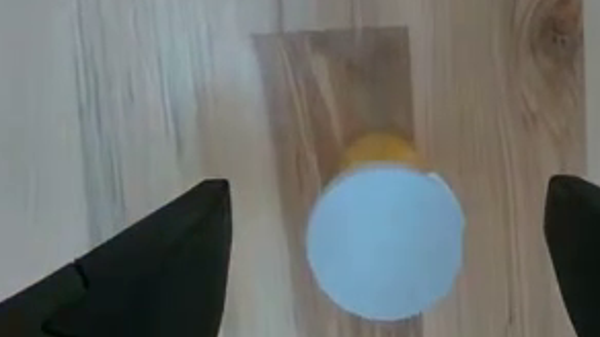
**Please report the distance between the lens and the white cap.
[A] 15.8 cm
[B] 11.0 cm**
B

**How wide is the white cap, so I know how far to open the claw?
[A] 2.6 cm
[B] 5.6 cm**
A

